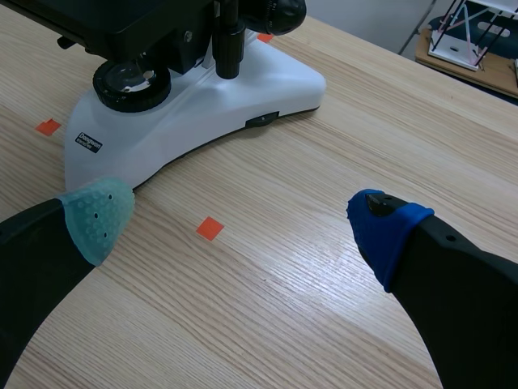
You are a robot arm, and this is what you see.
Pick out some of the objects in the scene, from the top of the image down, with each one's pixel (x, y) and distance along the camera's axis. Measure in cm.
1. white metal rack: [467, 54]; 101.5 cm
2. orange tape square: [48, 127]; 34.2 cm
3. orange tape square: [210, 228]; 30.6 cm

